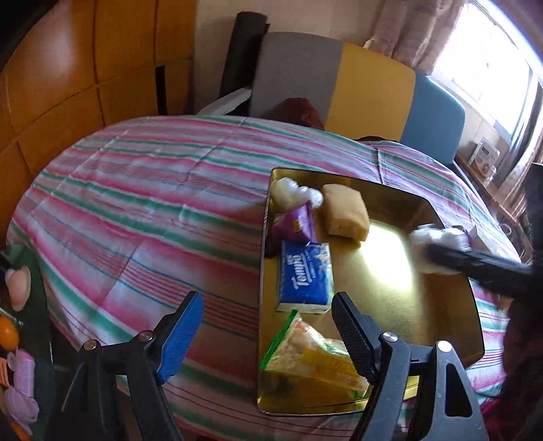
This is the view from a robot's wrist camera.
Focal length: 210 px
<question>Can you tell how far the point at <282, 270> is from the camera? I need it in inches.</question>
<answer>Roughly 7.8 inches</answer>
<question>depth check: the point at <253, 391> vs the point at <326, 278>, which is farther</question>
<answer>The point at <326, 278></answer>
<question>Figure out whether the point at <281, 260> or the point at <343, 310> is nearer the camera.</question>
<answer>The point at <343, 310></answer>
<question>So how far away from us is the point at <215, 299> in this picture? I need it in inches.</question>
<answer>Roughly 7.9 inches</answer>
